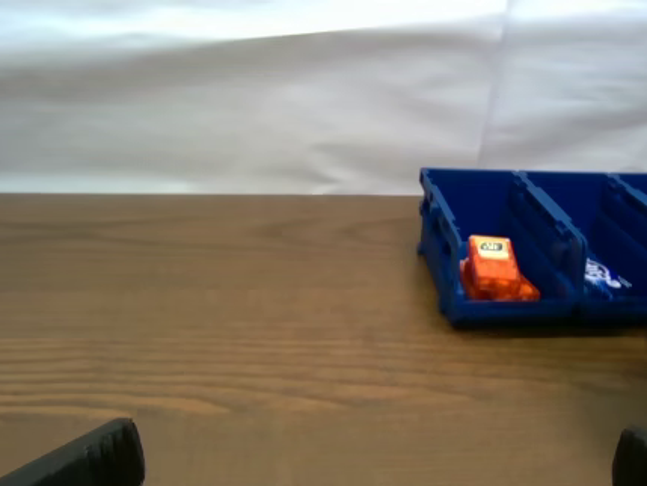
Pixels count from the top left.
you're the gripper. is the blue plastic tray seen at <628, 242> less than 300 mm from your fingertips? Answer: No
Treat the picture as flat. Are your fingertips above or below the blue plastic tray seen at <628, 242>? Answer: Below
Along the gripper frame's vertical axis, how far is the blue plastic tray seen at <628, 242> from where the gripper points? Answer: Down: 105 mm
